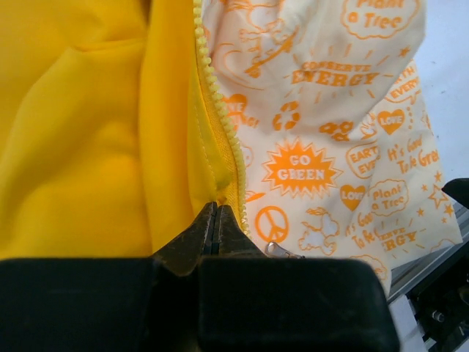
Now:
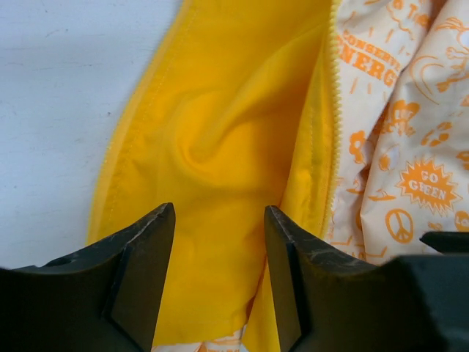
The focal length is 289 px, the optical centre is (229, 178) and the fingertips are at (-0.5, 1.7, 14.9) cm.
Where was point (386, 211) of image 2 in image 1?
[256, 212]
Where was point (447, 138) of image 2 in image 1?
[300, 117]
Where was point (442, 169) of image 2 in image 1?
[313, 148]
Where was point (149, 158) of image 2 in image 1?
out of view
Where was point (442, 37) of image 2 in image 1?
[232, 19]
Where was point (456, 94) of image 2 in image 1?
[274, 75]
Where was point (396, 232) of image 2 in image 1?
[267, 232]
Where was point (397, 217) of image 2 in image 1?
[267, 216]
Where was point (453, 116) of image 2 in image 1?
[293, 95]
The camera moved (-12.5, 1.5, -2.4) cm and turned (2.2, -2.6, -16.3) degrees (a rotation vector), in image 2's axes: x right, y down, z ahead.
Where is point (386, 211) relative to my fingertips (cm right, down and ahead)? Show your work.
In image 1: (256, 212)
Lens distortion: small
Corrected for the turn = (256, 212) rotated by (-2.2, 2.6, 16.3) degrees = (257, 231)
Shift in x = 257 − 386 = -129 px
Pixels from centre = 257 − 229 = 28 px
Depth = (focal length × move right − pixels from centre × move ahead) ÷ shift = (289 × (-12.5) − 28 × (-2.4)) ÷ (-129) = (-3612.5 − (-67.2)) ÷ (-129) = -3545.3 ÷ (-129) = 27.5 cm
Right of the camera ≈ 15.2 cm
Down from the camera ≈ 3.1 cm
From the fingertips = (right, down, depth) − fingertips = (15.2, 3.1, 27.5) − (-0.5, 1.7, 14.9) = (15.7, 1.4, 12.6) cm
Between the fingers? no
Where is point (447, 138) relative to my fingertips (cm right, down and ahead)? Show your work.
In image 1: (300, 117)
Lens distortion: small
Corrected for the turn = (300, 117) rotated by (-2.2, 2.6, 16.3) degrees = (326, 152)
Shift in x = 326 − 447 = -121 px
Pixels from centre = 326 − 229 = 97 px
Depth = (focal length × move right − pixels from centre × move ahead) ÷ shift = (289 × (-12.5) − 97 × (-2.4)) ÷ (-121) = (-3612.5 − (-232.8)) ÷ (-121) = -3379.7 ÷ (-121) = 27.9 cm
Right of the camera ≈ 21.4 cm
Down from the camera ≈ -3.9 cm
From the fingertips = (right, down, depth) − fingertips = (21.4, -3.9, 27.9) − (-0.5, 1.7, 14.9) = (21.9, -5.6, 13.0) cm
Between the fingers? no
